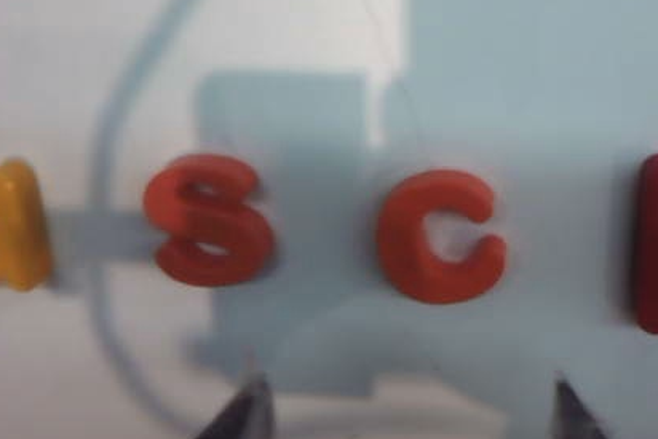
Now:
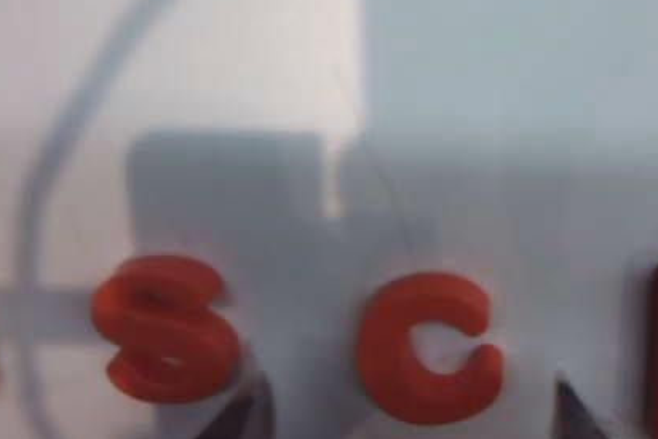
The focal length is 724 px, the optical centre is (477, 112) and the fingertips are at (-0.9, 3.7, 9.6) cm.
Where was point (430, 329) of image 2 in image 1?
[442, 217]
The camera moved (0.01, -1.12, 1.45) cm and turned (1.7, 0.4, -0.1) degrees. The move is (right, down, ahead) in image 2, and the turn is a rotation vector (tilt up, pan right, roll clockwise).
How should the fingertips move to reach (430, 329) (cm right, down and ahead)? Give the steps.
Match in image 1: (442, 217)
Lens distortion: small
Corrected for the turn = (442, 217) rotated by (-1.7, -0.4, 0.1) degrees = (437, 239)
Disparity in y = 239 − 329 = -90 px
Pixels from centre = 239 − 112 = 127 px
Depth = (focal length × move down − pixels from centre × move ahead) ÷ disparity = (724 × (-1.12) − 127 × 1.45) ÷ (-90) = (-810.88 − 184.15) ÷ (-90) = -995.03 ÷ (-90) = 11.1 cm
Right of the camera = (x − centre x) × depth ÷ focal length = (430 − 477) × 11.1 ÷ 724 = -0.7 cm
Down from the camera = (y − centre y) × depth ÷ focal length = (329 − 112) × 11.1 ÷ 724 = 3.3 cm
Offset = (right, down, depth) − fingertips = (-0.7, 3.3, 11.1) − (-0.9, 3.7, 9.6) = (0.2, -0.4, 1.5) cm
Between the fingers? no
